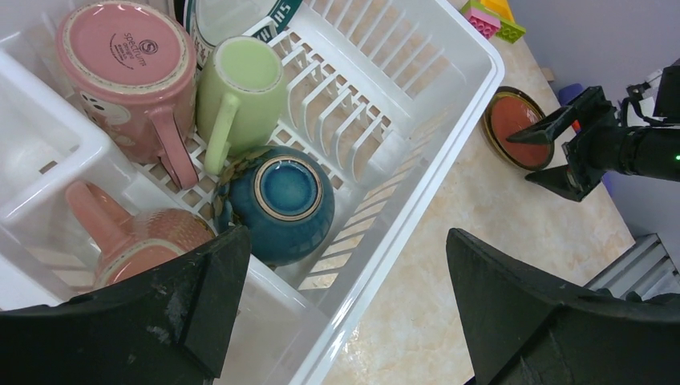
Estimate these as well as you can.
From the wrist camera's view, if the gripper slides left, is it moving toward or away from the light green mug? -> Toward
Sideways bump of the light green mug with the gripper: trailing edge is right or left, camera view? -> Right
